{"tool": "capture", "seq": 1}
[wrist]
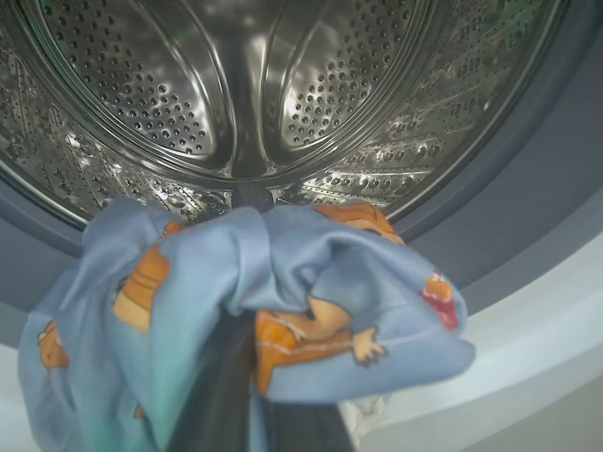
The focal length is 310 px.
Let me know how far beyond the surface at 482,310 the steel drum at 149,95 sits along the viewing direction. About 0.197 metres.
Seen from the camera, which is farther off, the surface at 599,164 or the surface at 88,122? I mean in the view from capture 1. The surface at 88,122.
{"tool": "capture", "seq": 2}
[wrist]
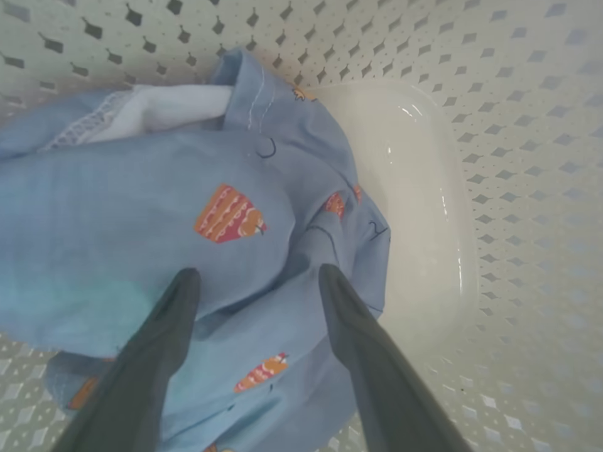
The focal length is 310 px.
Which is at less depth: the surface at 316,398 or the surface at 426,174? The surface at 316,398.
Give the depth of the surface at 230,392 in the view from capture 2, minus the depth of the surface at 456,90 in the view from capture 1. -0.230 metres.
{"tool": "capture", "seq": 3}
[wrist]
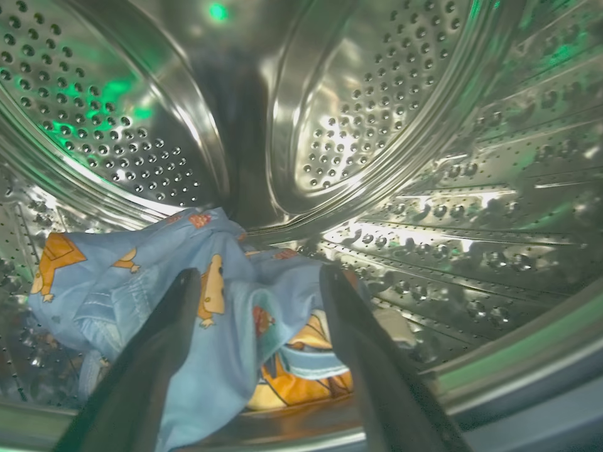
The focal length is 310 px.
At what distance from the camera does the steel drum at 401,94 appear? About 0.322 metres.
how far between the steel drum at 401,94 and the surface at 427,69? About 0.032 metres.
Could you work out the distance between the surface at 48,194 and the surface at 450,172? About 0.393 metres.
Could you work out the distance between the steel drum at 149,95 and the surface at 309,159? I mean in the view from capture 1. About 0.241 metres.
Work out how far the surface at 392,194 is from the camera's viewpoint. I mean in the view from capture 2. About 0.197 metres.
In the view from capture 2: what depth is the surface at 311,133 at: About 0.142 metres.
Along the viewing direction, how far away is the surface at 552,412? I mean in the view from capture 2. About 0.156 metres.
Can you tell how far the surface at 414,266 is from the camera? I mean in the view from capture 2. About 0.209 metres.
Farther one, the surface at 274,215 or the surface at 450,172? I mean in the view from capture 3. The surface at 274,215.
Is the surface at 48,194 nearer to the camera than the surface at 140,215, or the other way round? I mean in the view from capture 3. The surface at 48,194.
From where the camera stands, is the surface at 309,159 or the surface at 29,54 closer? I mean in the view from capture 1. The surface at 29,54.
